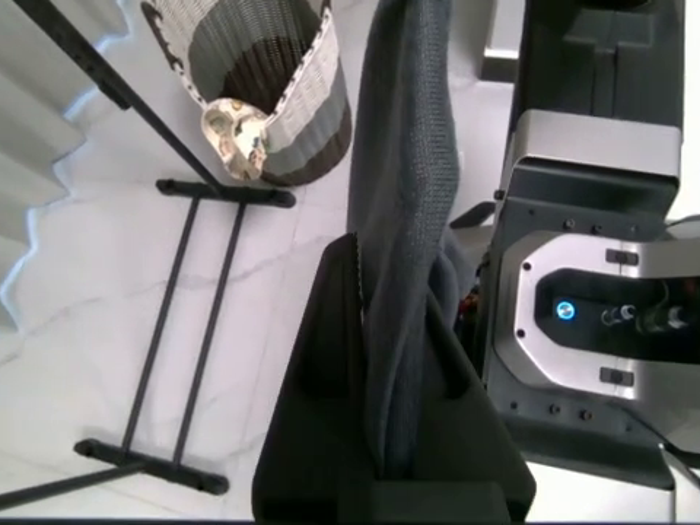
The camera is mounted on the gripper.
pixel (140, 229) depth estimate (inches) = 51.9
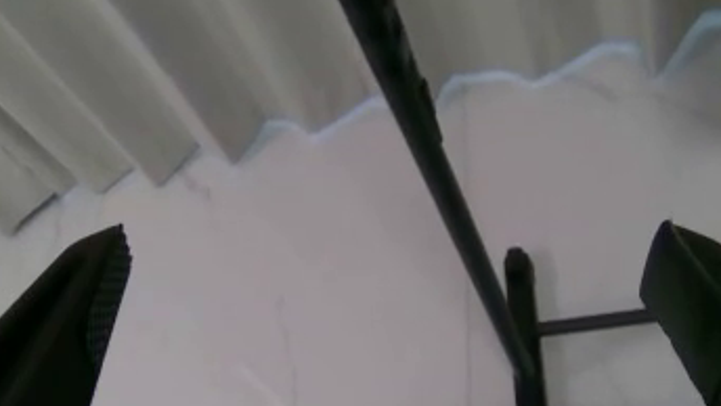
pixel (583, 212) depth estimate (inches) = 40.6
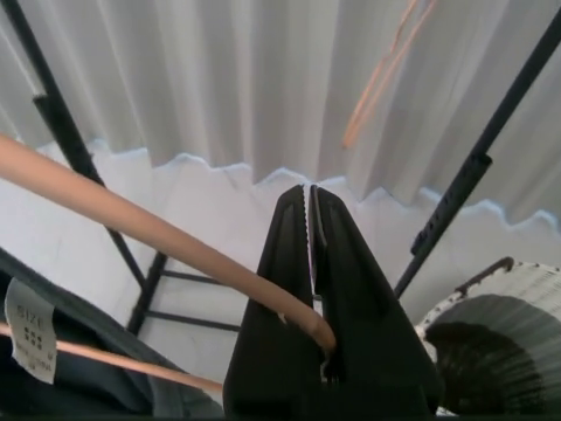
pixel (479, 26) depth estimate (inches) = 37.9
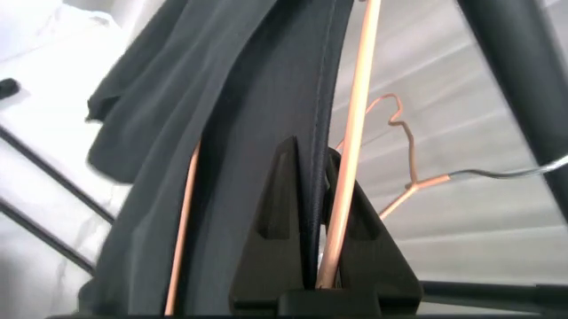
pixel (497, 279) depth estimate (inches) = 38.1
